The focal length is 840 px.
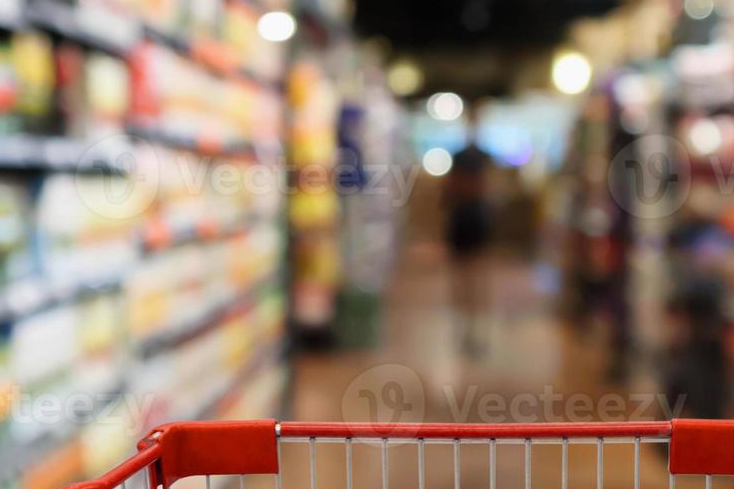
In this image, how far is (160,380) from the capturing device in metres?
3.49

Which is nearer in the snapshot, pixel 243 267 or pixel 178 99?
pixel 178 99

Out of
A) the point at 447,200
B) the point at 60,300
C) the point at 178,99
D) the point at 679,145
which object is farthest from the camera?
the point at 447,200

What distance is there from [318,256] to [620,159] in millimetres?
2329

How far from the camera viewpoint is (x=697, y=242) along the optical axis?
4.22 metres

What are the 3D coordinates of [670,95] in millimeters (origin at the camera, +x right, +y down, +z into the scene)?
(1798, -881, 4803)

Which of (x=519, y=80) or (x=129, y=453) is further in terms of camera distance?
(x=519, y=80)

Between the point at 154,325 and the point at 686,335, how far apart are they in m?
2.64

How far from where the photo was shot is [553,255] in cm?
997

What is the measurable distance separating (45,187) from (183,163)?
1.30 m

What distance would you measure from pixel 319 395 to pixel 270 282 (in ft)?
2.62

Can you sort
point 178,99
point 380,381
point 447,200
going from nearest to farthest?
1. point 178,99
2. point 380,381
3. point 447,200

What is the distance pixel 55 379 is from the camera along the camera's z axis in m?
2.65

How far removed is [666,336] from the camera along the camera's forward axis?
466 centimetres

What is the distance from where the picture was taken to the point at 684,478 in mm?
3718

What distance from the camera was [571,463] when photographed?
4.14 meters

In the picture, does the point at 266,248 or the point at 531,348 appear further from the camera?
the point at 531,348

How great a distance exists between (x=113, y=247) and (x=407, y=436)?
86.5 inches

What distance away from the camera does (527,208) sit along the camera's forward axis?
1107cm

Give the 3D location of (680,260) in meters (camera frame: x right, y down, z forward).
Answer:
(1.72, 0.09, 4.48)

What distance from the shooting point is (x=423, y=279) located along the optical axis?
1118 cm

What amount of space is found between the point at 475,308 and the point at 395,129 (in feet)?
16.8

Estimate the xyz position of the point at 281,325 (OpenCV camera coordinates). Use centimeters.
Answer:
(-54, 52, 561)
